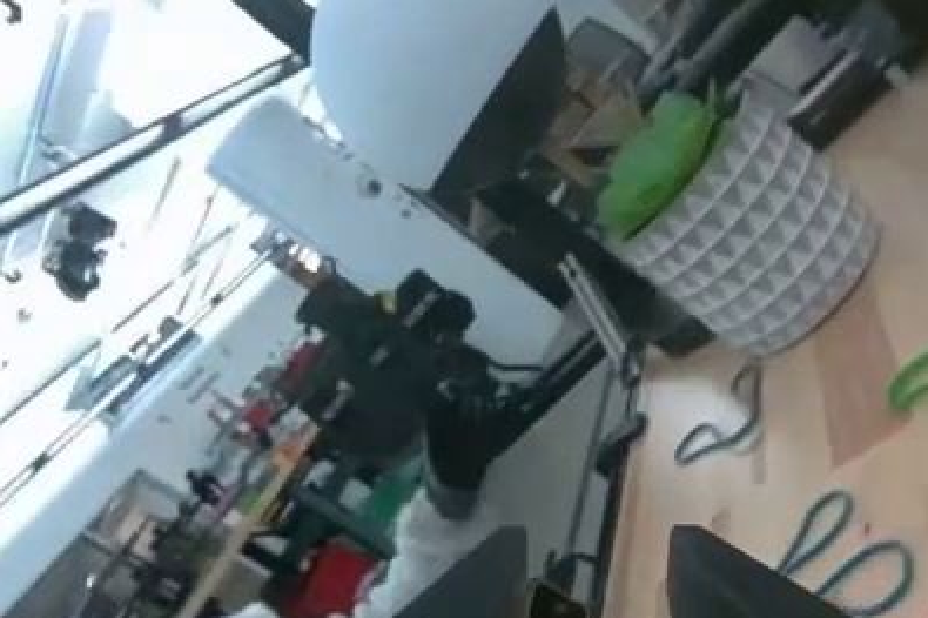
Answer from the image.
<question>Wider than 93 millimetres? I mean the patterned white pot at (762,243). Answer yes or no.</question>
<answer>yes</answer>
